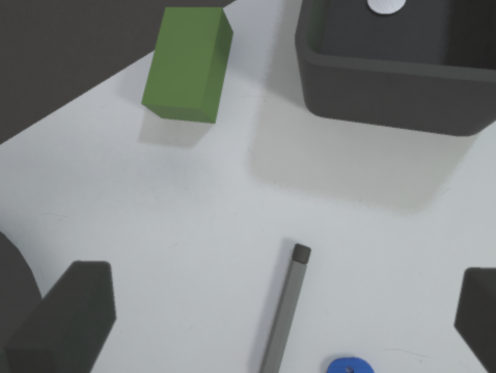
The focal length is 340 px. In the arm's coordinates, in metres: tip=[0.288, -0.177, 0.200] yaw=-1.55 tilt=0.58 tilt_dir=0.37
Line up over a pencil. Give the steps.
Pencil: pixel (281, 326)
Where the gripper would land: (307, 263)
Offset right in the image ≈ -0.014 m
Offset up in the image ≈ -0.031 m
Image right, in the arm's axes = (cos(yaw), sin(yaw)) = (cos(-1.55), sin(-1.55)) = (0.021, -1.000)
Image up, in the arm's axes = (-sin(yaw), cos(yaw)) = (1.000, 0.021)
Move = offset right × image right + offset up × image up = -0.014 × (0.021, -1.000) + (-0.031) × (1.000, 0.021) = (-0.031, 0.013) m
Goal = tip + move = (0.288, -0.177) + (-0.031, 0.013) = (0.257, -0.164) m
Distance to move = √((-0.031)² + 0.013²) = 0.034 m
Lined up already (within 0.02 m)? 0.034 ≥ 0.02, so no
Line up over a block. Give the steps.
Block: pixel (189, 64)
Where the gripper would land: (307, 263)
Offset right in the image ≈ -0.066 m
Offset up in the image ≈ 0.117 m
Image right, in the arm's axes = (cos(yaw), sin(yaw)) = (cos(-1.55), sin(-1.55)) = (0.021, -1.000)
Image up, in the arm's axes = (-sin(yaw), cos(yaw)) = (1.000, 0.021)
Move = offset right × image right + offset up × image up = -0.066 × (0.021, -1.000) + 0.117 × (1.000, 0.021) = (0.116, 0.068) m
Goal = tip + move = (0.288, -0.177) + (0.116, 0.068) = (0.404, -0.109) m
Distance to move = √(0.116² + 0.068²) = 0.134 m
Lined up already (within 0.02 m)? 0.134 ≥ 0.02, so no
